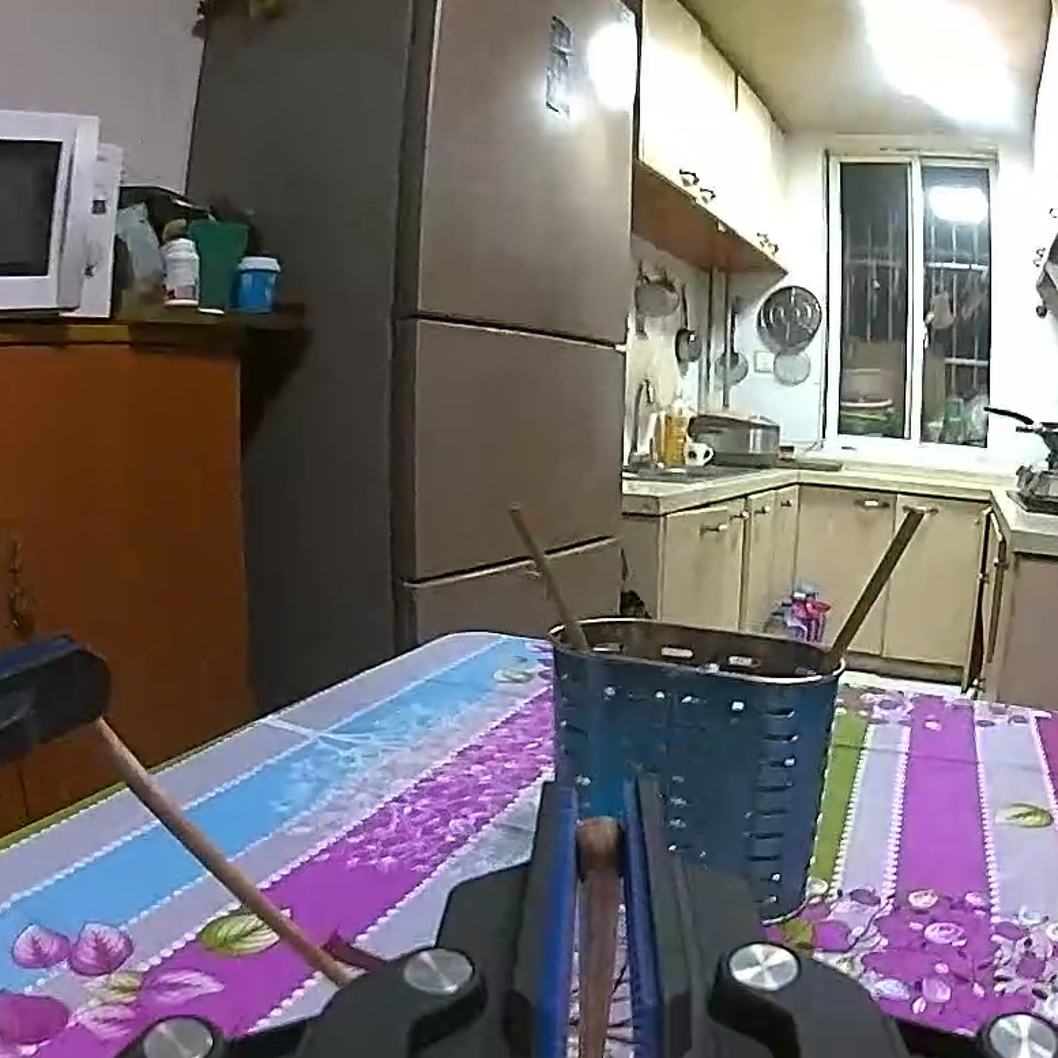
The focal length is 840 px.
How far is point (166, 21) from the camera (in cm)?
108.4
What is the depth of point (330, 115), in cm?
103.1
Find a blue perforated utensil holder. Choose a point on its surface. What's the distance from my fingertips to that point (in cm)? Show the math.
Where the fingertips would meet: pixel (608, 838), depth: about 12.9 cm
Blue perforated utensil holder: pixel (729, 718), depth: about 39.2 cm
Ahead = object depth - fingertip depth = 39.2 - 12.9 = 26.3 cm
Right of the fingertips: about 6.0 cm
Down from the fingertips: about 1.6 cm
Total distance = sqrt(ahead^2 + right^2 + down^2) = sqrt(26.3^2 + 6.0^2 + 1.6^2) = 27.0 cm
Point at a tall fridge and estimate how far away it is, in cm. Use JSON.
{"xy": [410, 128], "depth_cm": 95.7}
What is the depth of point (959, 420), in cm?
341.7
